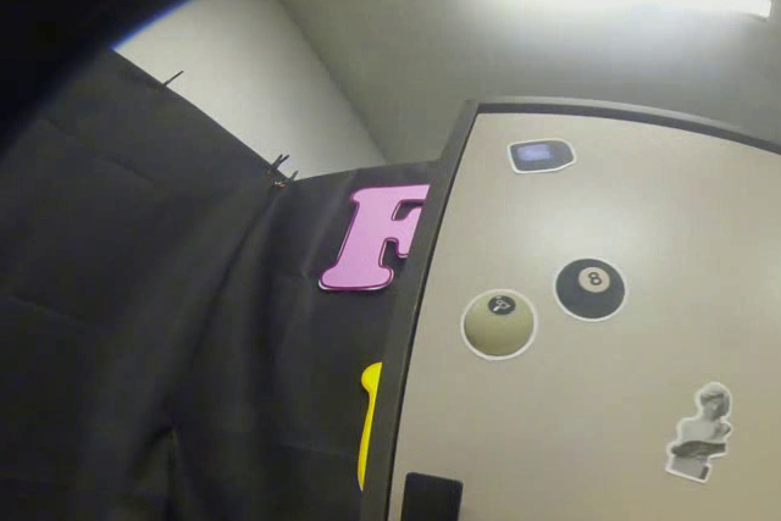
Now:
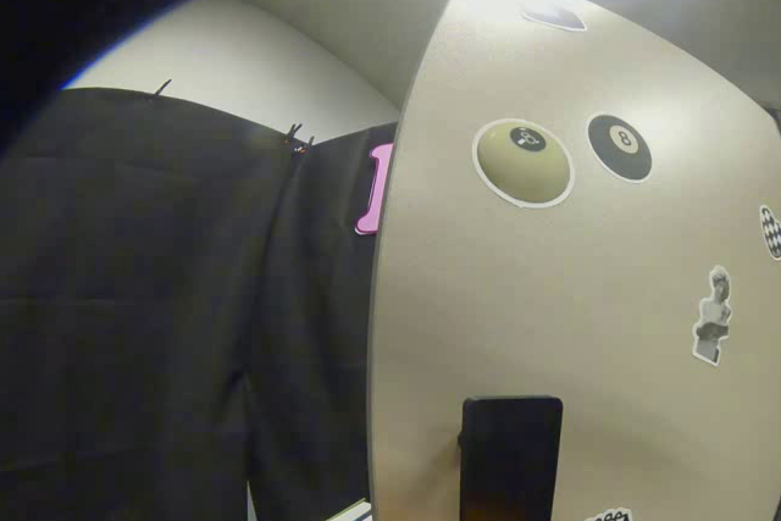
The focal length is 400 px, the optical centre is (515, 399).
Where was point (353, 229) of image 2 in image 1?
[316, 283]
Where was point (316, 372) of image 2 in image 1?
[247, 439]
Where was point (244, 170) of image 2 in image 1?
[216, 206]
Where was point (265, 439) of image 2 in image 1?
[187, 501]
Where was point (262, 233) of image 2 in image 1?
[218, 279]
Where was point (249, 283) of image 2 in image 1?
[195, 330]
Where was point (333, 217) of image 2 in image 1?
[297, 265]
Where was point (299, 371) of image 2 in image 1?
[230, 435]
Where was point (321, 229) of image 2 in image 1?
[281, 277]
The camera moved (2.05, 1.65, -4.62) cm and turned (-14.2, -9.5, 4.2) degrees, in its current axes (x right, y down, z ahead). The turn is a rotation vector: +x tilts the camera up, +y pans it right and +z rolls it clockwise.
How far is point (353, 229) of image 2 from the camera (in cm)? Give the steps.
Same point in image 1: (316, 283)
Lens distortion: too large to triangulate
Depth ≈ 77.2 cm
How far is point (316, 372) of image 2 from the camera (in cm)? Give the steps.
Same point in image 1: (247, 439)
Lens distortion: too large to triangulate
Depth ≈ 81.0 cm
